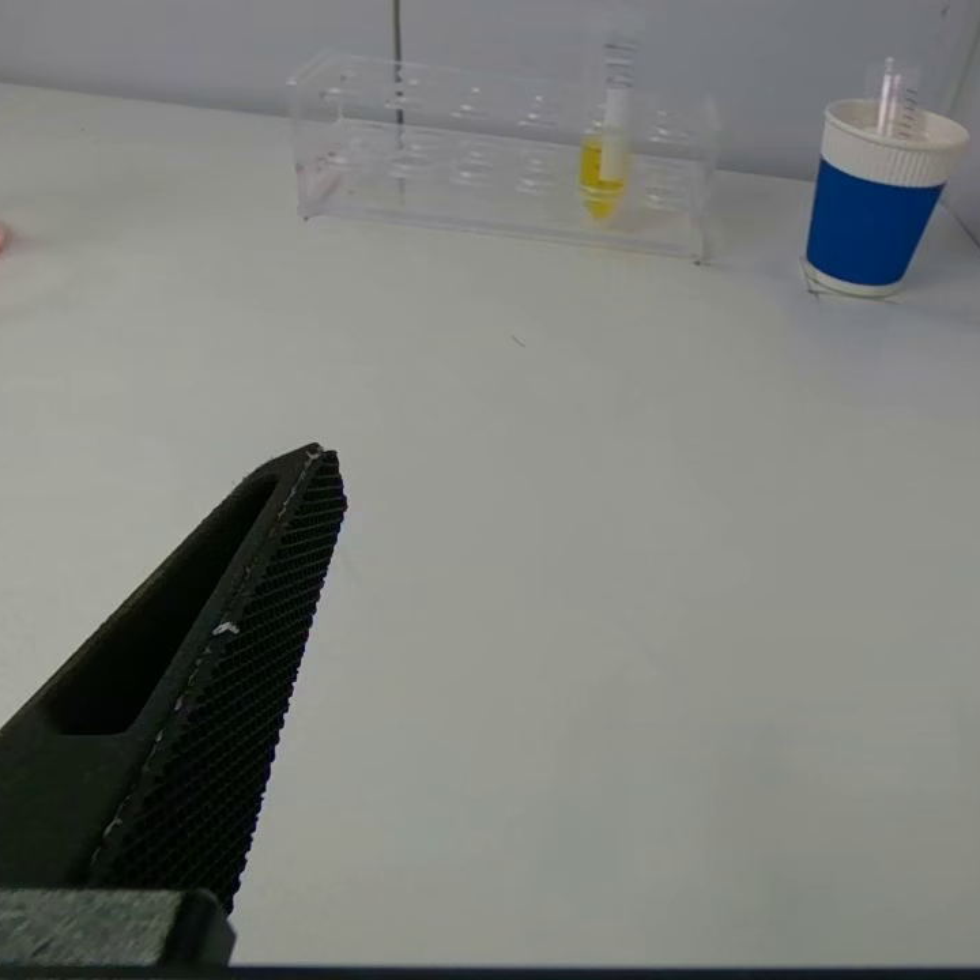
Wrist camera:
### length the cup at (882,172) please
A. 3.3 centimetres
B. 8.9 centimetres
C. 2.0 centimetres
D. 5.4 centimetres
B

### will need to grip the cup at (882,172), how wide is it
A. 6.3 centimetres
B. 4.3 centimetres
A

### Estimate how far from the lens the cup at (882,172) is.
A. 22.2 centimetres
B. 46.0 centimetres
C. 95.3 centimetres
B

